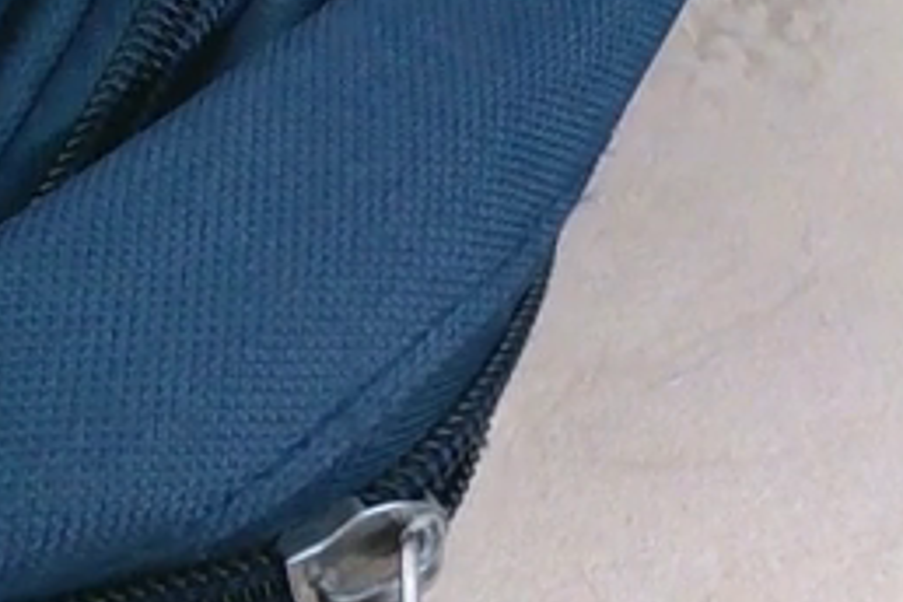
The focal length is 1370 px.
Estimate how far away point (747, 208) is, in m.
0.259
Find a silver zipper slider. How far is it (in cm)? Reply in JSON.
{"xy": [351, 554], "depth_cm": 10.9}
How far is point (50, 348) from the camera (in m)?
0.104
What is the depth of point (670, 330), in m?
0.242
